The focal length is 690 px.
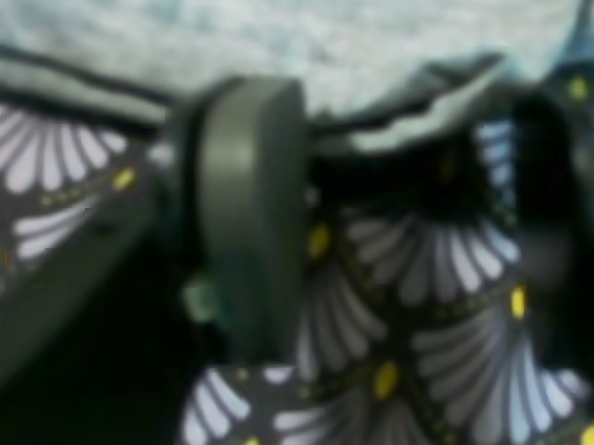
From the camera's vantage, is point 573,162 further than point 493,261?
No

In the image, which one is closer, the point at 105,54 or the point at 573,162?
the point at 573,162

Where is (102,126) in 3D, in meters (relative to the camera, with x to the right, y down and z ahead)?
(-0.036, -0.019, 0.138)

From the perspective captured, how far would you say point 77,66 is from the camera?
0.451 feet

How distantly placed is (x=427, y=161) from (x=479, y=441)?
5.1 cm

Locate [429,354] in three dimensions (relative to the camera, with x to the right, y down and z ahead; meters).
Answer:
(0.024, 0.024, 0.122)

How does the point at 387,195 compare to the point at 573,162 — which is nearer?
the point at 573,162

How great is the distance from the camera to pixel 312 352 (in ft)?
0.412

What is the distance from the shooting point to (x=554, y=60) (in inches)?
4.66

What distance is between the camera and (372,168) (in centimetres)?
12.8

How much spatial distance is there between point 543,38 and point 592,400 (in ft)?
0.215

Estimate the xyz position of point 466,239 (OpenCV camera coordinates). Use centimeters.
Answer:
(3.1, 0.3, 12.3)

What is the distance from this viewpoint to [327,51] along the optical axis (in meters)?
0.129

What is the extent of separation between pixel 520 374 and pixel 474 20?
65 millimetres

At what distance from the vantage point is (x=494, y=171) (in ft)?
0.405

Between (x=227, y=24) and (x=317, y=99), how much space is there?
0.023 m

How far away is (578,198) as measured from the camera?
0.082 meters

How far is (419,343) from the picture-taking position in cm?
12.2

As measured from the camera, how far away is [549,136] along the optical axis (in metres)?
0.092
